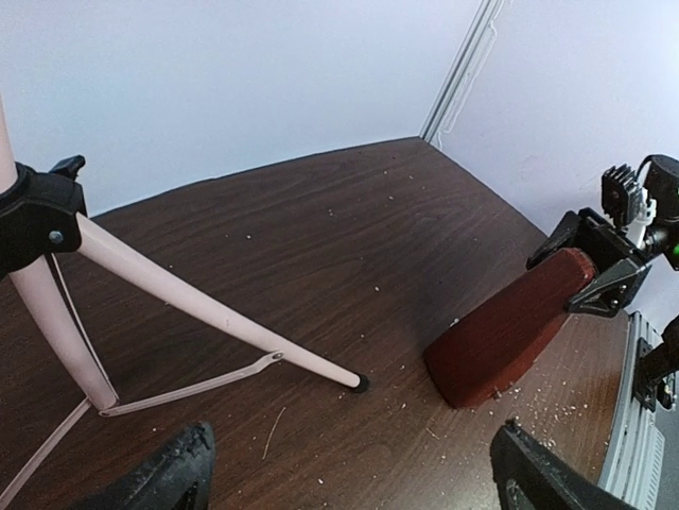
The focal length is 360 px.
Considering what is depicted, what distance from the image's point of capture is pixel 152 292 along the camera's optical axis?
0.473 feet

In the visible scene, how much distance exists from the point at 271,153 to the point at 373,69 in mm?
256

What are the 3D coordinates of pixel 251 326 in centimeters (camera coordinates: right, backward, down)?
(-5.6, -19.9, 3.5)

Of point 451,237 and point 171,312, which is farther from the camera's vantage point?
point 451,237

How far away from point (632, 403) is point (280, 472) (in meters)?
0.594

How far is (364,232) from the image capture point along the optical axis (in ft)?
1.744

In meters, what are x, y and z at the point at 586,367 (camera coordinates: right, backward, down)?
(0.392, -0.487, 0.167)

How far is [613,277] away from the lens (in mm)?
261

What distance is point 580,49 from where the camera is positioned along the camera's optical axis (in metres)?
0.578

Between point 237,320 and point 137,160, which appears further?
point 137,160

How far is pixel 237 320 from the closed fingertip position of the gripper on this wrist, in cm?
11.6

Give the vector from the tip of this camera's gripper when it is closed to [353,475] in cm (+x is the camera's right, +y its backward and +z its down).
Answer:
(0.3, -19.4, 13.8)

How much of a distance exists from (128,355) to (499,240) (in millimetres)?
632

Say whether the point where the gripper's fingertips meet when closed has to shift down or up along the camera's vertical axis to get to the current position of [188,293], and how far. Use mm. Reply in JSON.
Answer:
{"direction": "up", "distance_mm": 39}

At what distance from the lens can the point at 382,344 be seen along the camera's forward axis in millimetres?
401

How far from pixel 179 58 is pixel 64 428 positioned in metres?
0.399

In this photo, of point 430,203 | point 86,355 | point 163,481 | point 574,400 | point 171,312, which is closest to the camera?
point 163,481

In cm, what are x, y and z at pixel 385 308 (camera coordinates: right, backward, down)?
(4.5, -44.0, 5.3)

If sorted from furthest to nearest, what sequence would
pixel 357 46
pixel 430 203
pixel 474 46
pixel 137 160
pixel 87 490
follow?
pixel 474 46 > pixel 430 203 > pixel 357 46 > pixel 137 160 > pixel 87 490

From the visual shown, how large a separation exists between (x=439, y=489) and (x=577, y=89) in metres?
0.814

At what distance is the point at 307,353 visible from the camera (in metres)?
0.253

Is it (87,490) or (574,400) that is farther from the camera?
(574,400)

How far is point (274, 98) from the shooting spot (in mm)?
498

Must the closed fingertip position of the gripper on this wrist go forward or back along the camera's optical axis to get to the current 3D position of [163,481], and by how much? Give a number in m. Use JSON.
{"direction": "back", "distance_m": 0.028}

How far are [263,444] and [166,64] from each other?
1.394ft

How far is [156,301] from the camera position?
0.342 metres

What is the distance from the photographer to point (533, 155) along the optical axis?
0.761 meters
